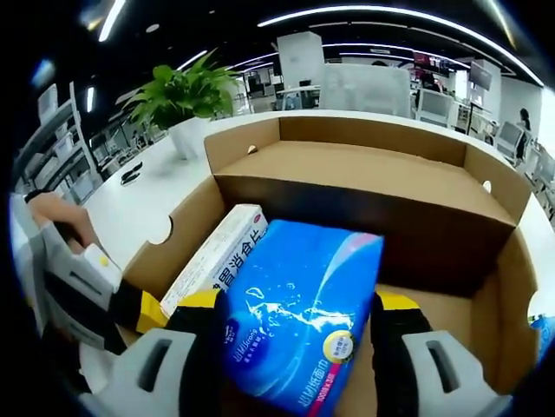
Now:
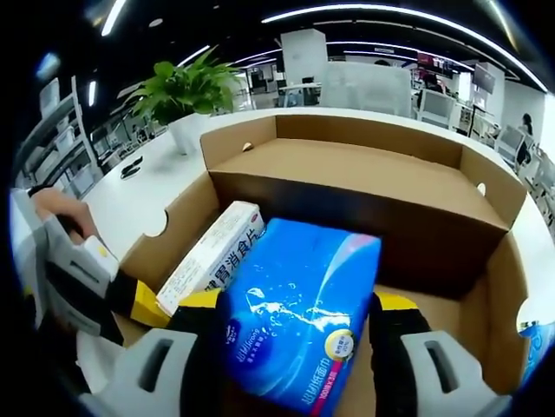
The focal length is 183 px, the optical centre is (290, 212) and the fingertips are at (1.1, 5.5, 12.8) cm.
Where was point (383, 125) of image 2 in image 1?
[385, 125]
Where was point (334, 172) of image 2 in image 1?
[340, 174]
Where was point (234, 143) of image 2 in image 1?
[239, 146]
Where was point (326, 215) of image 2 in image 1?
[328, 214]
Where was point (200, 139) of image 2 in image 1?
[204, 142]
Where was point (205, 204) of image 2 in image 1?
[211, 208]
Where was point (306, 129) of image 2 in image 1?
[309, 131]
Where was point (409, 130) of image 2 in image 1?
[411, 130]
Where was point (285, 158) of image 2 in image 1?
[290, 160]
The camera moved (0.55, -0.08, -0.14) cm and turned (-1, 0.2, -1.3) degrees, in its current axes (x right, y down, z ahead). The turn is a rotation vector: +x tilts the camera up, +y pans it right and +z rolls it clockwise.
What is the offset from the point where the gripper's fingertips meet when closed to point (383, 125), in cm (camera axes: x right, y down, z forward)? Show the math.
Match in image 1: (385, 125)
Lens distortion: too large to triangulate
Depth ≈ 20.8 cm
Right of the camera ≈ 12.8 cm
Down from the camera ≈ -12.0 cm
From the fingertips = (right, down, depth) - fingertips = (12.8, -12.0, 20.8) - (1.1, 5.5, 12.8) = (11.7, -17.5, 8.0) cm
Between the fingers? no
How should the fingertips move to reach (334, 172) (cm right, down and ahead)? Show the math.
Match in image 1: (340, 174)
Lens distortion: small
With the camera's turn undone = (340, 174) rotated by (1, -0.2, 1.3) degrees = (340, 172)
Disparity in x = 340 - 334 = 6 px, too small to triangulate
Depth ≈ 14.6 cm
Right of the camera = (x - centre x) · depth / focal length = (334 - 290) · 14.6 / 183 = 3.5 cm
Down from the camera = (y - centre y) · depth / focal length = (172 - 212) · 14.6 / 183 = -3.2 cm
From the fingertips = (right, down, depth) - fingertips = (3.5, -3.2, 14.6) - (1.1, 5.5, 12.8) = (2.4, -8.7, 1.8) cm
Between the fingers? no
